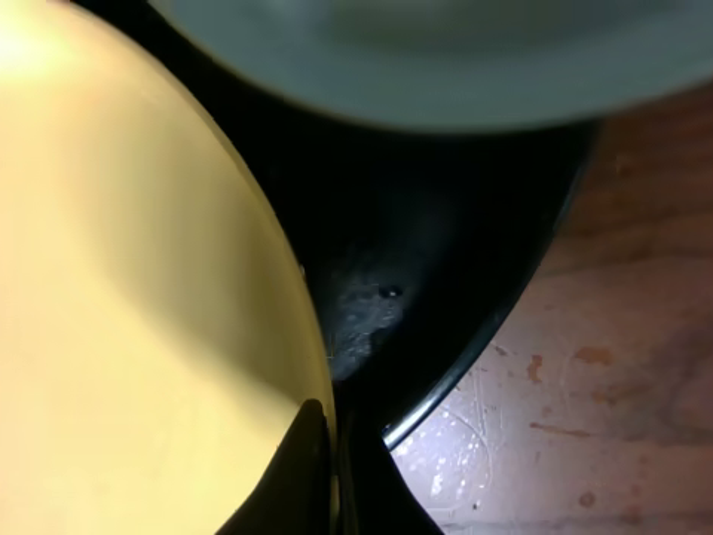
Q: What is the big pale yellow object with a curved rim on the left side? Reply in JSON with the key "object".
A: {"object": "plate"}
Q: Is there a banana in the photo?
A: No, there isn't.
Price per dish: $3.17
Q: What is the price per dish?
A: $3.17
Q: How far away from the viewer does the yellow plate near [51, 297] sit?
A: ~126mm.
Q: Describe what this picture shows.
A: A close-up from a gripper camera shows dark gripper tips at the rim of a pale yellow plate-like object, with a dark round dish and a pale rounded object beside it on a worn reddish-brown wooden surface.
